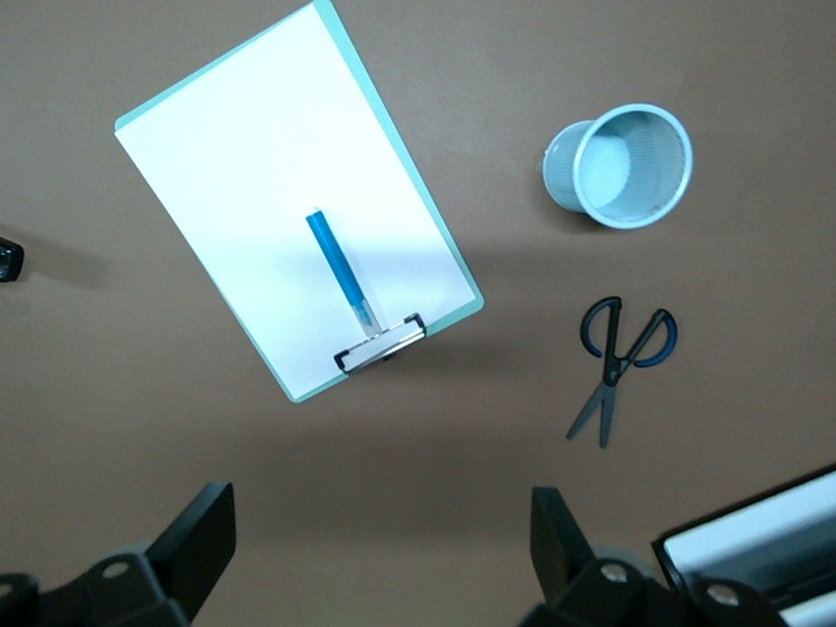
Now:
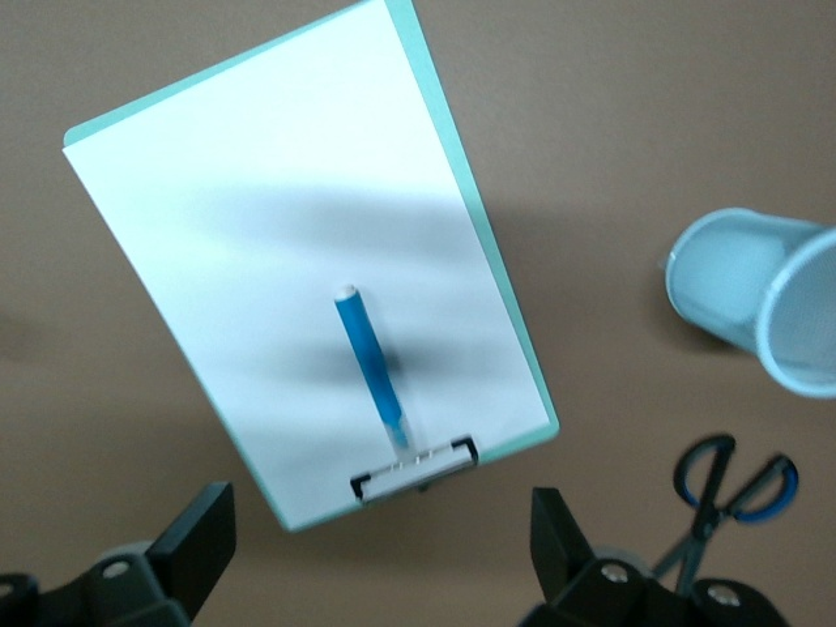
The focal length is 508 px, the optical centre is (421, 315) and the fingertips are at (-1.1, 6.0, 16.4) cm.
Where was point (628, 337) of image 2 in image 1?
[525, 226]
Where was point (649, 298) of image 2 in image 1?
[535, 195]
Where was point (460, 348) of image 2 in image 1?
[400, 245]
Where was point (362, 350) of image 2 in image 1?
[329, 252]
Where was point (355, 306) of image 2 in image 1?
[319, 219]
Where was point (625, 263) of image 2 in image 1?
[512, 170]
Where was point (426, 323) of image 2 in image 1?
[373, 228]
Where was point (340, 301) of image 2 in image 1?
[308, 215]
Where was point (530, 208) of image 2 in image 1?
[435, 136]
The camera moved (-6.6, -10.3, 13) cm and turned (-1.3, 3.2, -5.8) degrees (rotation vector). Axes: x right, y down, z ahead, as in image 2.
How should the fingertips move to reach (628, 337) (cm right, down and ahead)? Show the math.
Same point in image 1: (525, 226)
Lens distortion: small
Corrected for the turn = (525, 226) rotated by (1.3, -3.2, 5.8) degrees = (505, 225)
Parallax in x = 505 - 628 = -123 px
Pixels from centre = 505 - 421 = 84 px
Depth = (focal length * move right - pixels from centre * move ahead) / parallax = (508 * (-6.6) - 84 * 13) / (-123) = (-3352.8 - 1092) / (-123) = -4444.8 / (-123) = 36.1 cm
Right of the camera ~ 14.9 cm
Down from the camera ~ 1.6 cm
From the fingertips = (right, down, depth) - fingertips = (14.9, 1.6, 36.1) - (-1.1, 6.0, 16.4) = (16.0, -4.4, 19.7) cm
Between the fingers? no
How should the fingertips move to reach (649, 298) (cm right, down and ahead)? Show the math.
Same point in image 1: (535, 195)
Lens distortion: small
Corrected for the turn = (535, 195) rotated by (1.3, -3.2, 5.8) degrees = (518, 195)
Parallax in x = 518 - 649 = -131 px
Pixels from centre = 518 - 421 = 97 px
Depth = (focal length * move right - pixels from centre * move ahead) / parallax = (508 * (-6.6) - 97 * 13) / (-131) = (-3352.8 - 1261) / (-131) = -4613.8 / (-131) = 35.2 cm
Right of the camera ~ 16.0 cm
Down from the camera ~ -1.2 cm
From the fingertips = (right, down, depth) - fingertips = (16.0, -1.2, 35.2) - (-1.1, 6.0, 16.4) = (17.1, -7.2, 18.8) cm
Between the fingers? no
